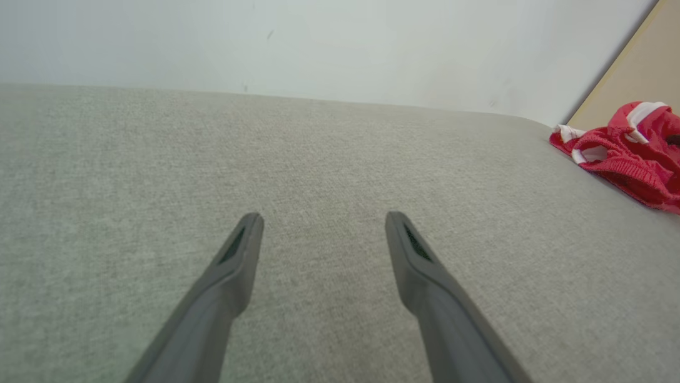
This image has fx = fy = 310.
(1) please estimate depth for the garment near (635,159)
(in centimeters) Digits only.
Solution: 32.4
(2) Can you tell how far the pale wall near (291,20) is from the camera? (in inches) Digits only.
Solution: 19.1
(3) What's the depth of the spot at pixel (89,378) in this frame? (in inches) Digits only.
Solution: 3.0
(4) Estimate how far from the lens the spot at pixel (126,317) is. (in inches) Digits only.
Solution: 3.6
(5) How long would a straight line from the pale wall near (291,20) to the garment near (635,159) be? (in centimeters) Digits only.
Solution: 48.0
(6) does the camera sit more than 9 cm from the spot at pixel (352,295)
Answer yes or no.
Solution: Yes
